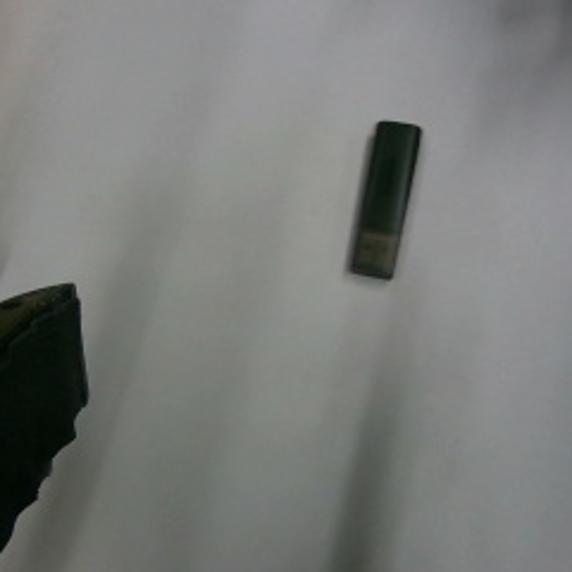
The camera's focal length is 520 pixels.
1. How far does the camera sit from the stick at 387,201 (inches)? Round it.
7 inches
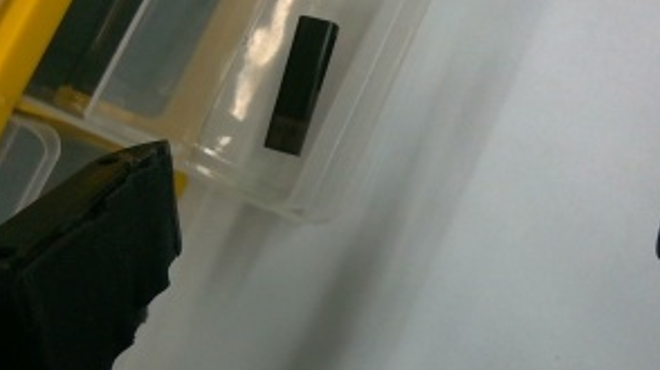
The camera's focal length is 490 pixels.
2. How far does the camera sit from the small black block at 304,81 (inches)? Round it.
8 inches
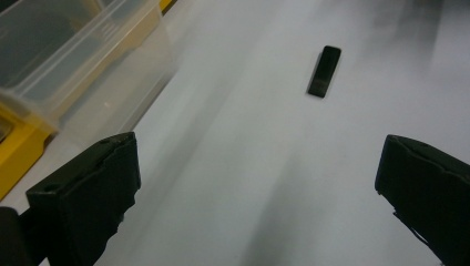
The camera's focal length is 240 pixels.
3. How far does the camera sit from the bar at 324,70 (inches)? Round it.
9 inches
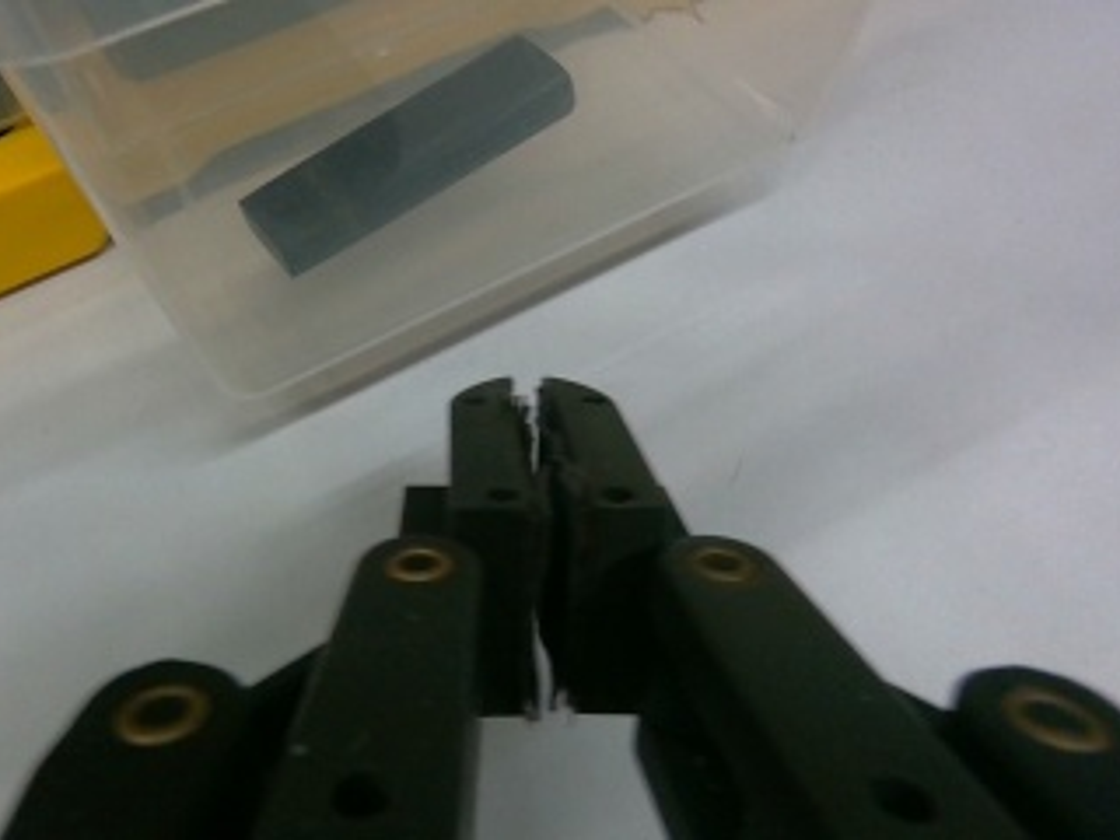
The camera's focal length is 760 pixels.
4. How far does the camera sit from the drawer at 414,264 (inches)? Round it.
6 inches
